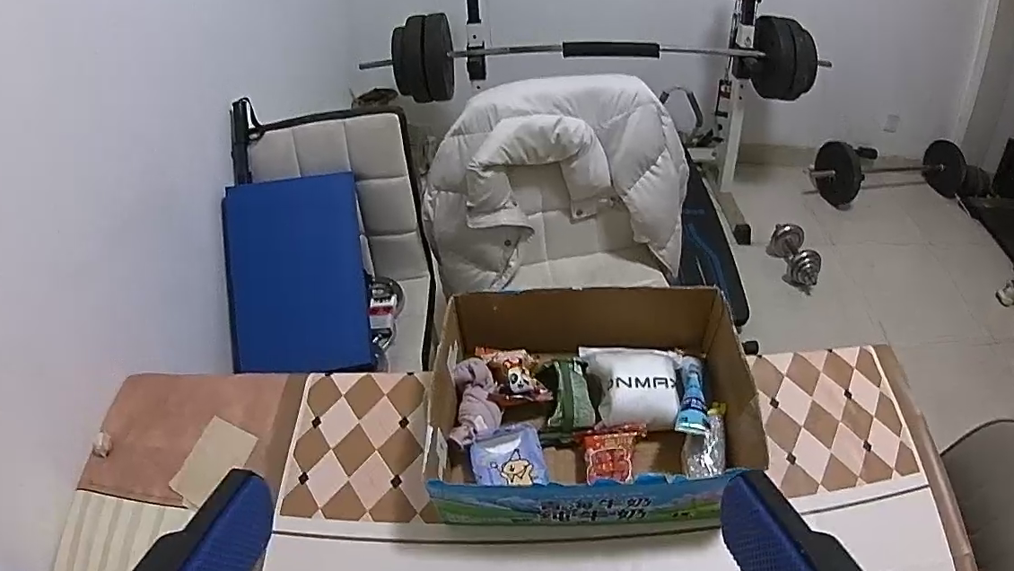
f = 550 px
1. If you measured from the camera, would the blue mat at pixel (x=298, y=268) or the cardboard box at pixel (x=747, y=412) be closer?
The cardboard box, it seems.
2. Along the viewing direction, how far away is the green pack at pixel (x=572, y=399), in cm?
Depth: 62.3 cm.
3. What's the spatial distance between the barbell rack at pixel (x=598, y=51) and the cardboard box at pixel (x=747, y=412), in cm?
That's roughly 152.2 cm.
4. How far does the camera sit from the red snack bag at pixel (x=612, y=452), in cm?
That's 57.8 cm.
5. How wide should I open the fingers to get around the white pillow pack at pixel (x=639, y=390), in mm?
Somewhere near 103 mm.
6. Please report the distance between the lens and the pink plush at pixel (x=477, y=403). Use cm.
The depth is 62.7 cm.
